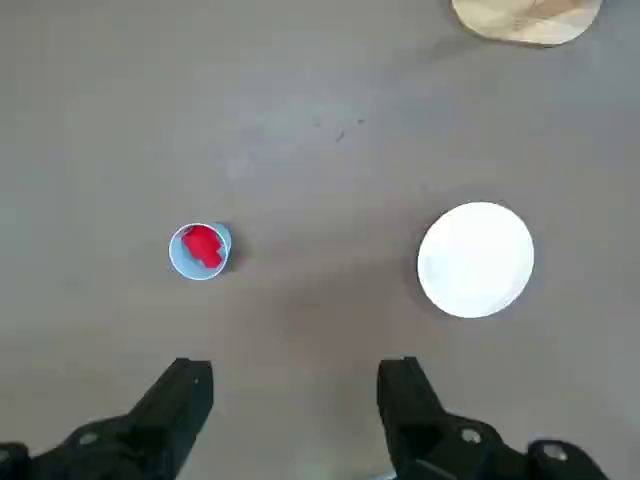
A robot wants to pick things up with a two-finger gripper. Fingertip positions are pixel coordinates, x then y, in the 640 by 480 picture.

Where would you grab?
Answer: [[183, 223], [224, 271]]

